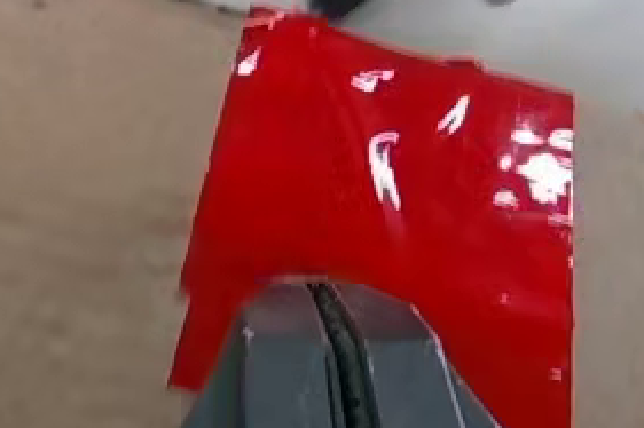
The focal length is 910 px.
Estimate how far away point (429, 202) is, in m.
0.11
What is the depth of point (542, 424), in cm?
10.1
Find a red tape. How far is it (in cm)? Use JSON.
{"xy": [409, 177], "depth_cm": 11.3}
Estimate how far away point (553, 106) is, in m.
0.12
